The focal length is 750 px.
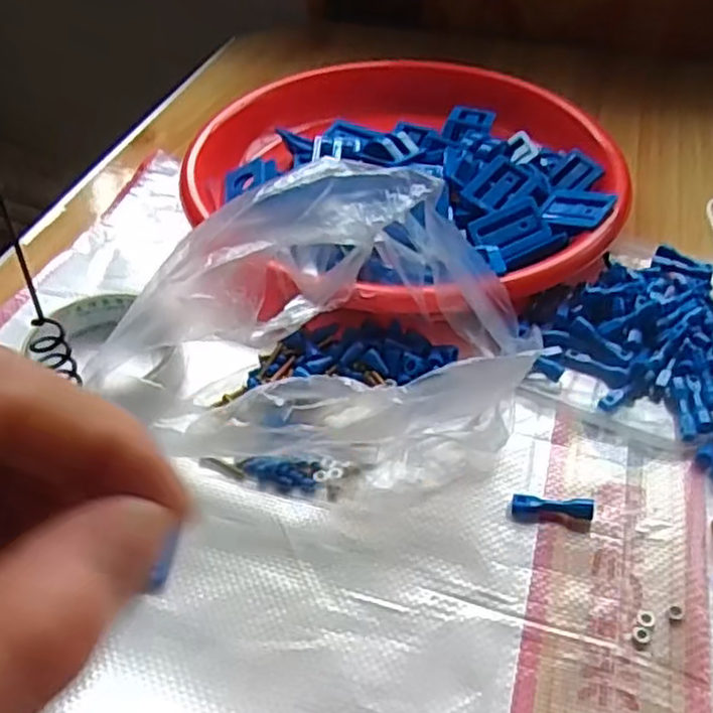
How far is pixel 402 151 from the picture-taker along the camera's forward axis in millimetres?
527

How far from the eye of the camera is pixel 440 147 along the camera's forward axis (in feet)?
1.78

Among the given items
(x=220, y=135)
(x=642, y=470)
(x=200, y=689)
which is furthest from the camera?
(x=220, y=135)

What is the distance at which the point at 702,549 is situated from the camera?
1.121ft

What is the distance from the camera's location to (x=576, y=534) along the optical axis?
347mm

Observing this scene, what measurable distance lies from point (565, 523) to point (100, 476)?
10.68 inches

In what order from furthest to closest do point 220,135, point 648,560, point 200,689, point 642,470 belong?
point 220,135 > point 642,470 > point 648,560 > point 200,689

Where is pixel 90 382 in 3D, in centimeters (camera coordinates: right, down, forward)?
(-12.7, 1.2, 35.6)

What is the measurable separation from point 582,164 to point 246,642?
395 mm

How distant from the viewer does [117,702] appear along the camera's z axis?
0.933 ft

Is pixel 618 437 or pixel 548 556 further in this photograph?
pixel 618 437

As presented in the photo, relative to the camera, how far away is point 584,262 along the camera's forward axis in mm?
451

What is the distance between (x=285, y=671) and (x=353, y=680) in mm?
28

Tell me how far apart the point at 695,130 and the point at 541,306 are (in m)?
0.30

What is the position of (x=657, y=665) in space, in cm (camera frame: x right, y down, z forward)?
(12.1, 12.4, 30.2)

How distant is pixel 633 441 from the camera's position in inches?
15.26

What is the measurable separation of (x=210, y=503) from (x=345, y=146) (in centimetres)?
30.2

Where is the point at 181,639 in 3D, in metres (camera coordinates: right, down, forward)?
(-0.072, 0.116, 0.307)

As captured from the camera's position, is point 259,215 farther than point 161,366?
No

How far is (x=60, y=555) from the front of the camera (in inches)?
4.56

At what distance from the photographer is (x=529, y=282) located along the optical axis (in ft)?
1.43

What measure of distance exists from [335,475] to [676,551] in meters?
0.16

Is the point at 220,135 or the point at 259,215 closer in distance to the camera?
the point at 259,215
